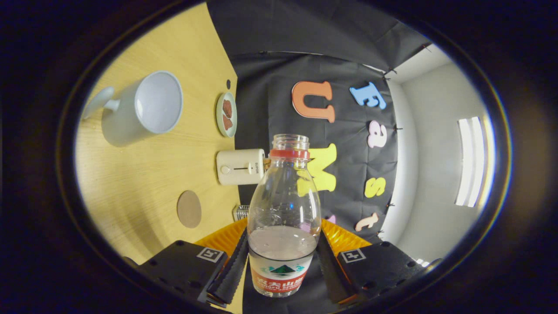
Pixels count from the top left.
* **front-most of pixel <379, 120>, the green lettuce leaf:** not in this picture
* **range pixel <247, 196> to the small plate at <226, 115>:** 537 mm
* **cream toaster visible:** yes
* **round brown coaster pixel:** <189, 208>
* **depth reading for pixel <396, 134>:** 1026 mm
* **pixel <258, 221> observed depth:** 98 mm
